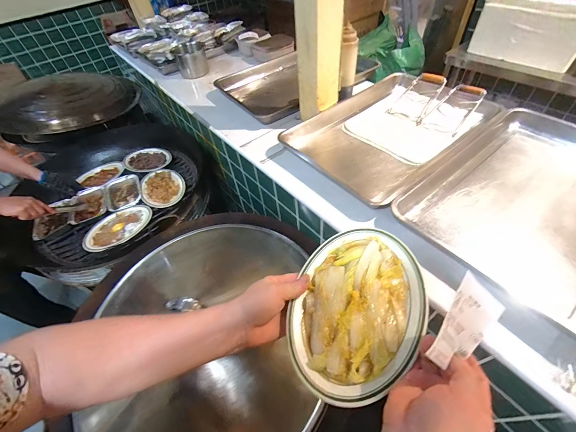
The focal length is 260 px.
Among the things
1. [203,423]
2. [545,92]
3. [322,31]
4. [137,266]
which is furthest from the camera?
[545,92]

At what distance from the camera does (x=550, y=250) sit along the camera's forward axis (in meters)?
0.541

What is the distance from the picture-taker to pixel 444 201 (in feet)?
2.102

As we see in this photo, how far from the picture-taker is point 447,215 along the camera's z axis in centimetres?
61.9

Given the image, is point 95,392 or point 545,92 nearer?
point 95,392

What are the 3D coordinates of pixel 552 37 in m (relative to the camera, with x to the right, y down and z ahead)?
(1.183, -0.796, 1.194)

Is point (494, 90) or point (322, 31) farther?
point (494, 90)

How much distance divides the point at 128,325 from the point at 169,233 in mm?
585

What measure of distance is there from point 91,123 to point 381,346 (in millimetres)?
1577

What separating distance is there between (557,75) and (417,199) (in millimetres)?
1297

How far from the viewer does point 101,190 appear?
3.841ft

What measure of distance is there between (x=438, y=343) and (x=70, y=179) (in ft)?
4.669

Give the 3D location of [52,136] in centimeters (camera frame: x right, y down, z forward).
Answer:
(-114.0, -38.5, 126.6)

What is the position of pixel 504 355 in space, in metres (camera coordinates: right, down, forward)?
(0.348, 0.225, 0.433)

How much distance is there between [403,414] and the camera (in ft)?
0.870

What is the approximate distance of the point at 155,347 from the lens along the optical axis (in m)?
0.316

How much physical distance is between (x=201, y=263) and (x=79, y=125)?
115.5 centimetres

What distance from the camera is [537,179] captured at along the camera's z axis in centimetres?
66.5

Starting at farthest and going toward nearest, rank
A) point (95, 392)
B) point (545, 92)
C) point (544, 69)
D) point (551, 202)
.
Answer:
point (545, 92) → point (544, 69) → point (551, 202) → point (95, 392)

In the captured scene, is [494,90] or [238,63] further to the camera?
[494,90]

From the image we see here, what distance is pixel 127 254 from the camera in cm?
86.8

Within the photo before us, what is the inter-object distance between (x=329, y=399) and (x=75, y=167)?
1709mm

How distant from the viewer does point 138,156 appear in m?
1.293
